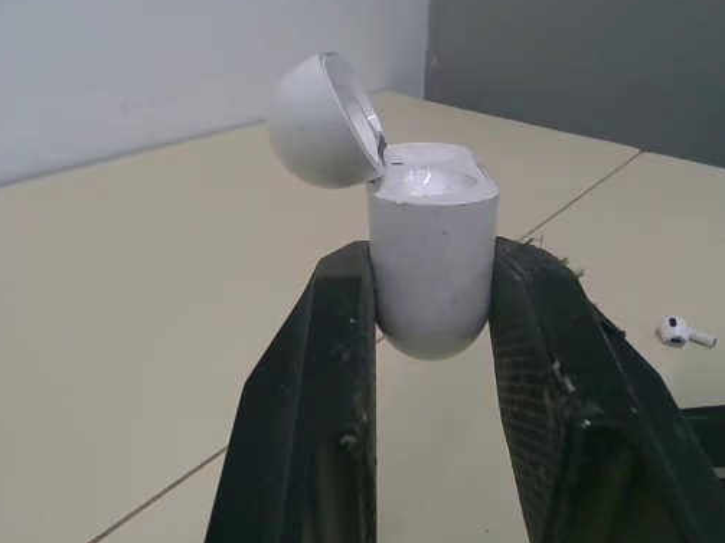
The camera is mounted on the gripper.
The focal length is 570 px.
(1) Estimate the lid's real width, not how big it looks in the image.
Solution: 16 millimetres
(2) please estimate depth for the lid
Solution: 79 millimetres
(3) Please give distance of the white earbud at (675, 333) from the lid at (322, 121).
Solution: 288 millimetres
